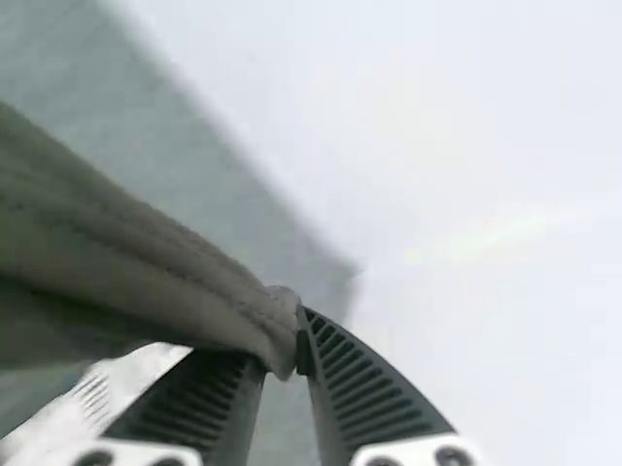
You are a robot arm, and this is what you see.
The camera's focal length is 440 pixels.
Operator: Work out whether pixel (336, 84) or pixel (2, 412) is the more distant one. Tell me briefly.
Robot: Pixel (336, 84) is further away.
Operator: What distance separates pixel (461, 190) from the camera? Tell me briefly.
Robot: Roughly 573 millimetres from the viewpoint.
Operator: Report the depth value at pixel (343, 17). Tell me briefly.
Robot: I'd say 435 millimetres.
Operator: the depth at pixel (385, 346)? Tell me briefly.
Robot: It's about 615 millimetres away.
